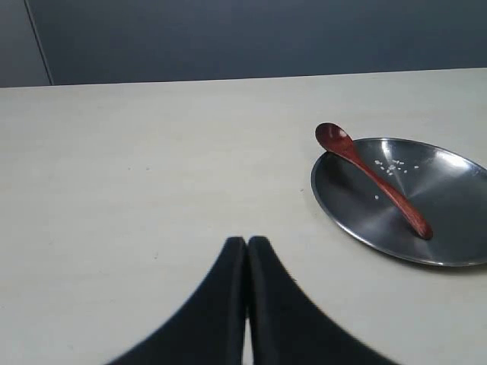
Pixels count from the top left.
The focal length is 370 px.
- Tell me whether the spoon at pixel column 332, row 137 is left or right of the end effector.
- Right
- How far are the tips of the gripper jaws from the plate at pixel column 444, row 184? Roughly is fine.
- 36cm
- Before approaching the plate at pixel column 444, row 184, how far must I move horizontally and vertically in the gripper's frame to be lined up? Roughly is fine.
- Right: 22cm; down: 9cm
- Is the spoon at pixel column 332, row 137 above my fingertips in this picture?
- Yes
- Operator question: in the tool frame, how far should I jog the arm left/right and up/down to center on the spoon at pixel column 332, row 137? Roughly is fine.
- Right: 11cm; down: 5cm
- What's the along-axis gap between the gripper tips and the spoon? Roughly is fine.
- 33cm
